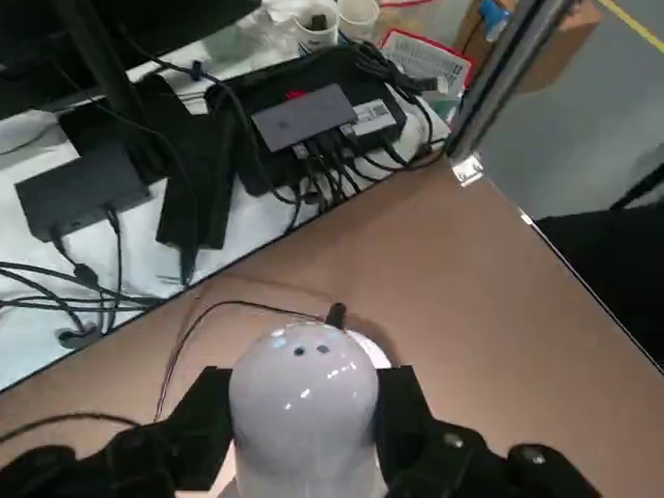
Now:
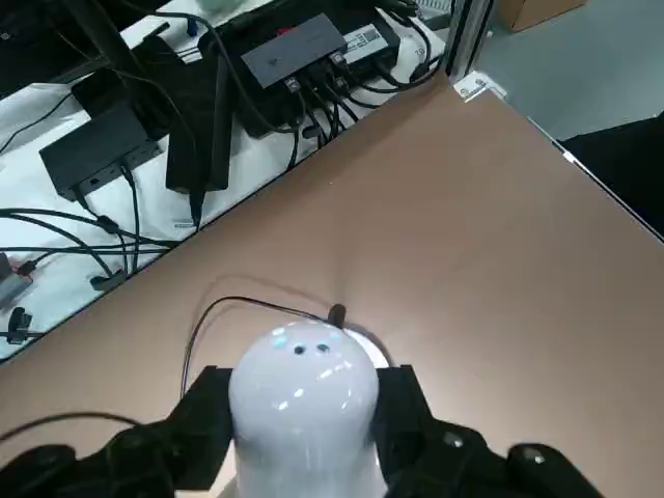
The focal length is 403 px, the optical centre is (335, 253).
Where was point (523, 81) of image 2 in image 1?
[495, 146]
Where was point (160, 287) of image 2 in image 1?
[139, 350]
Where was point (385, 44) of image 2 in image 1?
[393, 121]
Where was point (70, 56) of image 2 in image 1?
[66, 89]
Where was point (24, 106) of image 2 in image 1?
[6, 131]
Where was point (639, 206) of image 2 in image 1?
[603, 293]
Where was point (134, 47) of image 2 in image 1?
[134, 85]
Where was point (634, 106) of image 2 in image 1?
[589, 182]
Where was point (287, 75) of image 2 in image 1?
[297, 141]
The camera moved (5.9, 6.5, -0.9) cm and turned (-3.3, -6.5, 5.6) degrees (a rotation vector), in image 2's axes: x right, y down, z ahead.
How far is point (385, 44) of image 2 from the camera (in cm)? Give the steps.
In image 1: (393, 121)
Lens distortion: small
Corrected for the turn = (393, 121) rotated by (3.3, 6.5, -5.6) degrees = (427, 84)
Disparity in x = 427 - 385 = 42 px
Pixels from centre = 427 - 335 = 92 px
Depth = (focal length * move right - pixels from centre * move ahead) / disparity = (403 * 5.9 - 92 * (-0.9)) / 42 = (2377.7 - (-82.8)) / 42 = 2460.5 / 42 = 58.6 cm
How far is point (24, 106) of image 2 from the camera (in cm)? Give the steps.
In image 1: (6, 131)
Lens distortion: small
Corrected for the turn = (6, 131) rotated by (3.3, 6.5, -5.6) degrees = (61, 145)
Disparity in y = 145 - 106 = 39 px
Pixels from centre = 145 - 253 = -108 px
Depth = (focal length * move down - pixels from centre * move ahead) / disparity = (403 * 6.5 - (-108) * (-0.9)) / 39 = (2619.5 - 97.2) / 39 = 2522.3 / 39 = 64.7 cm
